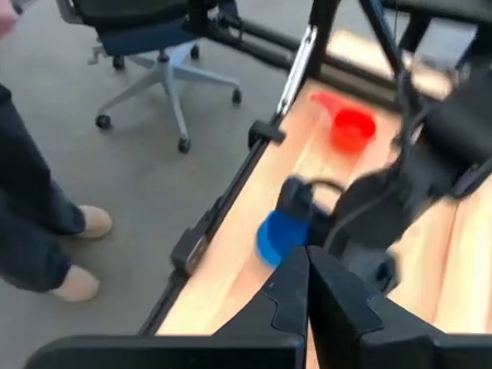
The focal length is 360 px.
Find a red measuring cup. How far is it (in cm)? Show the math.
Pixel: (352, 130)
Endpoints: (337, 95), (361, 150)
Size in the image = √((361 − 337)² + (150 − 95)²) = 60 px
Actual size ≈ 11.0 cm
Distance = focal length × actual size ÷ size in the image = 360 × 11.0 ÷ 60 = 66.0 cm
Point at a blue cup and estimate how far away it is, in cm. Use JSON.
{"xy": [282, 231], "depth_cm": 44.2}
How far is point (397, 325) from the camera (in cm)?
6.0
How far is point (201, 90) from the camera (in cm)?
176.6
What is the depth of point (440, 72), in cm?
75.2
